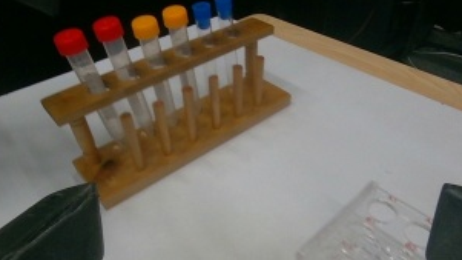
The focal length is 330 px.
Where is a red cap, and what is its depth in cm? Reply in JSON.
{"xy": [71, 42], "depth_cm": 24.0}
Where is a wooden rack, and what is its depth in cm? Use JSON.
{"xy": [125, 166], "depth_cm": 31.2}
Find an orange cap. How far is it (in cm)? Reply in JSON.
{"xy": [143, 23], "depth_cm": 27.0}
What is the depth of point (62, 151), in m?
0.356
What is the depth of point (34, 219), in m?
0.068
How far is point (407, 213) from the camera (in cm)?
19.7
